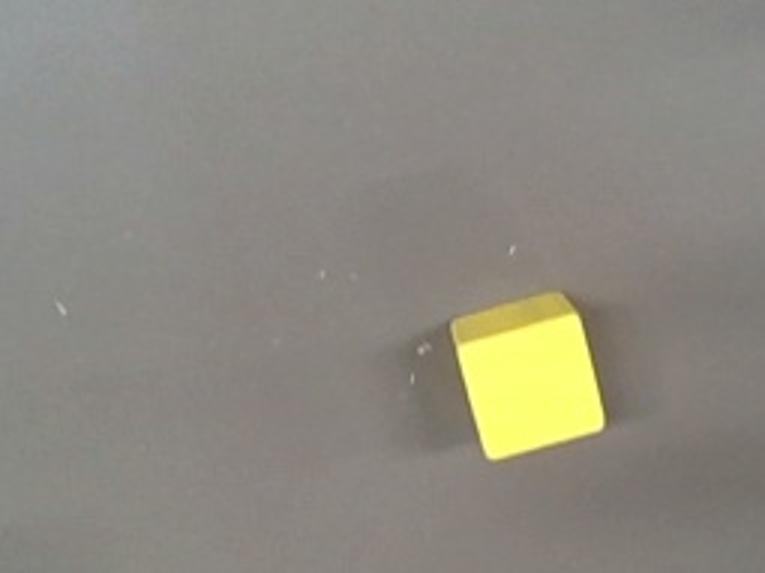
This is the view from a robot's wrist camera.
The yellow block has a width of 5.0 centimeters.
The picture puts the yellow block at a depth of 45.0 centimeters.
